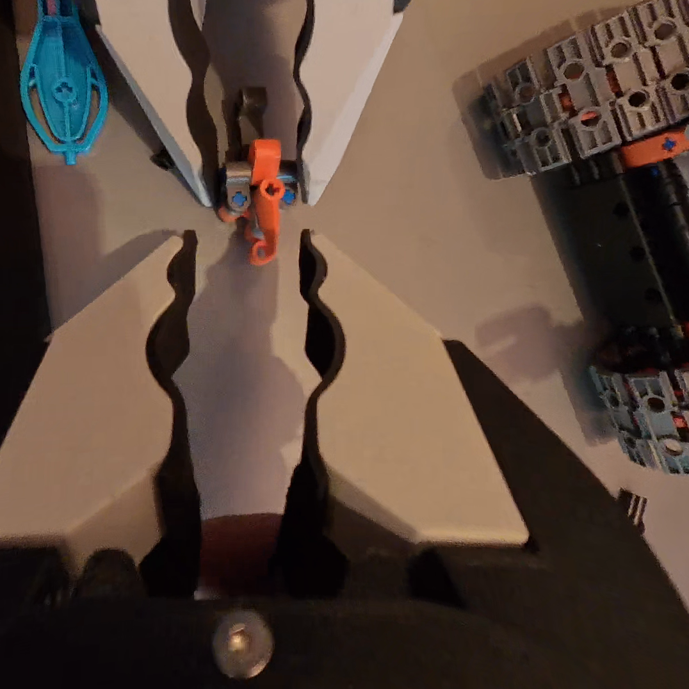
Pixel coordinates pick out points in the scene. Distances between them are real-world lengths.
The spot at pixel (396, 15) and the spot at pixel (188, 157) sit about 6.6 cm from each other.
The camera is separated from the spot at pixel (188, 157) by 14.0 cm.
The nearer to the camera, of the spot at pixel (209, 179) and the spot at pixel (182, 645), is the spot at pixel (182, 645).
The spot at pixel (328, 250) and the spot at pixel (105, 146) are 9.2 cm apart.
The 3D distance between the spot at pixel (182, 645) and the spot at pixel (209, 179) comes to 13.3 cm.
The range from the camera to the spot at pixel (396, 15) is 11.6 cm.
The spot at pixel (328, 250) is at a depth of 12.0 cm.
